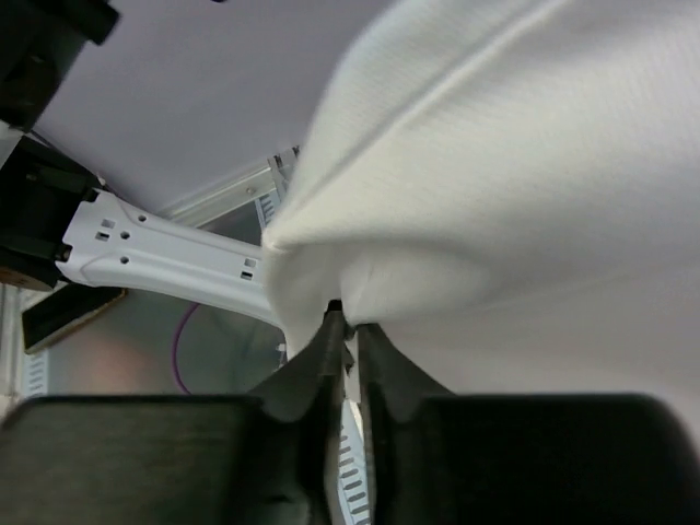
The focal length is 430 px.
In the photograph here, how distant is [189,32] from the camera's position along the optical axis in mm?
437

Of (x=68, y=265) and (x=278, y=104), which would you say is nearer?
(x=68, y=265)

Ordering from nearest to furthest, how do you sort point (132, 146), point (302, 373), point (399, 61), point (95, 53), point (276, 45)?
point (302, 373), point (399, 61), point (95, 53), point (276, 45), point (132, 146)

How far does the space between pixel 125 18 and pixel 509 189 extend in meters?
0.448

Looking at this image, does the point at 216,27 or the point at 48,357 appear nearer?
the point at 216,27

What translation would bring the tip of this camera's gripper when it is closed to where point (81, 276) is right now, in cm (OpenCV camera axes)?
(-18.9, -1.3, 14.7)

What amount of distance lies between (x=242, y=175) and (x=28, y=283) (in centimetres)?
35.0

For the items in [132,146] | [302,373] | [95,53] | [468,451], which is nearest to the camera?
[468,451]

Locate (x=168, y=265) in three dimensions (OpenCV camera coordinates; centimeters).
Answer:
(-13.0, -0.1, 30.0)

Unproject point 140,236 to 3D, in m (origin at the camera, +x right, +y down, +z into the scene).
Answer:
(-0.150, -0.021, 0.298)

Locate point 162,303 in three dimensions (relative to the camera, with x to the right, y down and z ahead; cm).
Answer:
(-25.3, 4.8, 56.3)

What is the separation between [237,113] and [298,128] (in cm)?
8.7

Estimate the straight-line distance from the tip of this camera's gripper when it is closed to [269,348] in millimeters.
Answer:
374

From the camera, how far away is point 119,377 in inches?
20.94

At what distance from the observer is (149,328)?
552 millimetres

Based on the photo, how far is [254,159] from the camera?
24.14 inches

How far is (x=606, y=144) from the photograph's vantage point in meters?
0.112

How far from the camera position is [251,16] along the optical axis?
1.454ft

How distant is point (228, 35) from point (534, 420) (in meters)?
0.515

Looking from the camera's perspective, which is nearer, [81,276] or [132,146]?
[81,276]

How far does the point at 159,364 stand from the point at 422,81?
51.6 centimetres

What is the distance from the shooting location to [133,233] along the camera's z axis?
29.8 centimetres

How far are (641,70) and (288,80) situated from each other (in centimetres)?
47.8

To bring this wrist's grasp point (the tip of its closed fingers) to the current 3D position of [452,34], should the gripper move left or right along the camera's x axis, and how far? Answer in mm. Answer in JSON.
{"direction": "right", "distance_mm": 27}

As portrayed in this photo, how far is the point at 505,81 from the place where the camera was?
0.368 feet

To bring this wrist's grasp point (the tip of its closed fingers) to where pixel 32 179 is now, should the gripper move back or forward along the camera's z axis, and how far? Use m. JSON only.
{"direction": "forward", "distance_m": 0.137}

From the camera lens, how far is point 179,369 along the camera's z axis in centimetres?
51.7
